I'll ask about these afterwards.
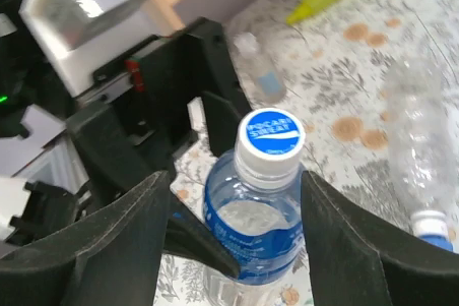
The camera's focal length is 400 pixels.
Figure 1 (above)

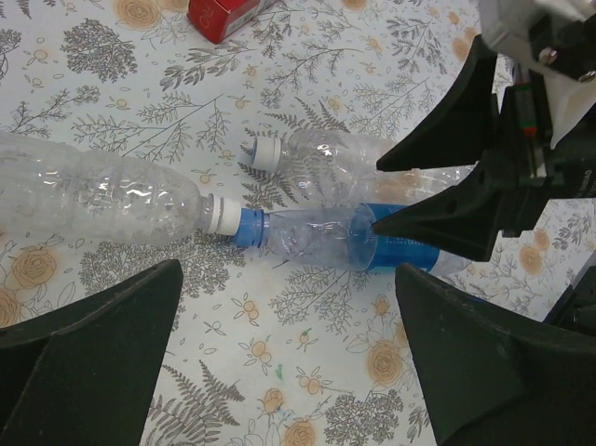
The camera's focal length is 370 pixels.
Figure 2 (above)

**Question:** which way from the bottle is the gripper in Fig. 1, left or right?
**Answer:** left

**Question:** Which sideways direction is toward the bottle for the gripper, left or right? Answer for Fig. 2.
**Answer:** left

